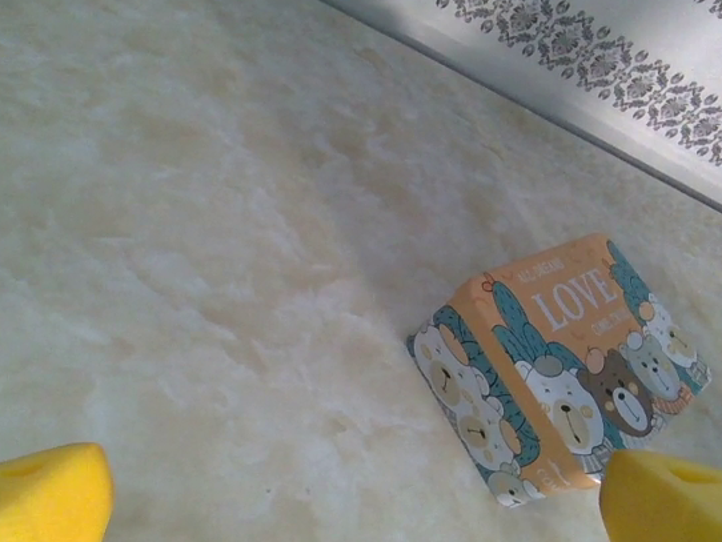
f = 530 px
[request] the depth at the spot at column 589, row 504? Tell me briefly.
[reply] Estimated at 34.6 centimetres.
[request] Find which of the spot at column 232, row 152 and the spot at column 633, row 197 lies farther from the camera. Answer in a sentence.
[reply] The spot at column 633, row 197 is farther.
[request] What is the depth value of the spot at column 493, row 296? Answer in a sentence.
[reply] The spot at column 493, row 296 sits about 30.2 centimetres away.
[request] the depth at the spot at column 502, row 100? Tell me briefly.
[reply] Looks like 61.5 centimetres.
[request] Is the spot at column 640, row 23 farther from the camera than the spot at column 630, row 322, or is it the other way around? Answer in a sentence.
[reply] It would be the spot at column 640, row 23.
